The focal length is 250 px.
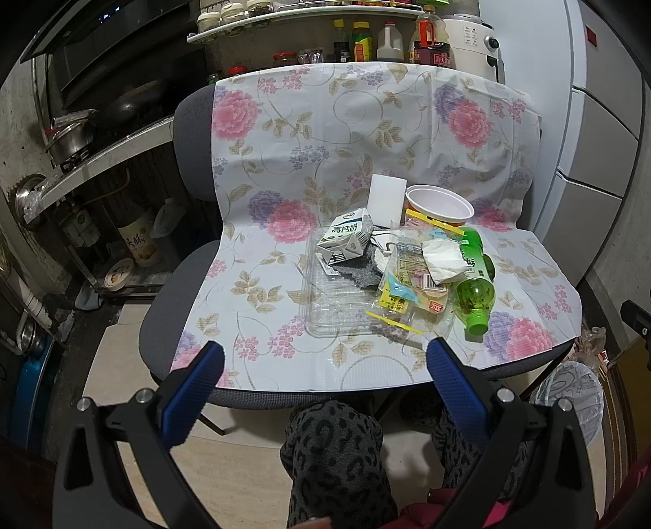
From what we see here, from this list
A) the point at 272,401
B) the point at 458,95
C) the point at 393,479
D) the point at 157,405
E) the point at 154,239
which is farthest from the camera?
the point at 154,239

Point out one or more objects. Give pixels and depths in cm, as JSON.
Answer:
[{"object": "floral cloth", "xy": [326, 171], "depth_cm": 46.6}]

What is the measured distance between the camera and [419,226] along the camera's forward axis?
15.13 inches

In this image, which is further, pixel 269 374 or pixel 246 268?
pixel 246 268

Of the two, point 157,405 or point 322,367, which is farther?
point 322,367

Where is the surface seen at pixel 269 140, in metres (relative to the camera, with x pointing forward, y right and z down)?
(0.435, -0.108, -0.262)

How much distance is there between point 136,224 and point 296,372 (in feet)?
3.554

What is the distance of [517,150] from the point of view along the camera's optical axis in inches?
15.89

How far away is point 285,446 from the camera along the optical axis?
277 mm

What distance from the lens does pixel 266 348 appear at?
33.3cm

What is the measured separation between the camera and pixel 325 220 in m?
0.534

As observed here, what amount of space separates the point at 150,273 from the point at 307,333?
3.556 ft

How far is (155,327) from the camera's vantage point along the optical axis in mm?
362

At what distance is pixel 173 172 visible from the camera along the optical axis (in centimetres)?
89.1

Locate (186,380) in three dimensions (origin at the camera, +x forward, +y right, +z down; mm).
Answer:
(76, -50, 39)

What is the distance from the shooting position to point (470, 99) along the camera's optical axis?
1.232 ft

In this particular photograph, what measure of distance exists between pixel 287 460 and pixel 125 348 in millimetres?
1065

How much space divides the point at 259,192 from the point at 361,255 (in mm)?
262
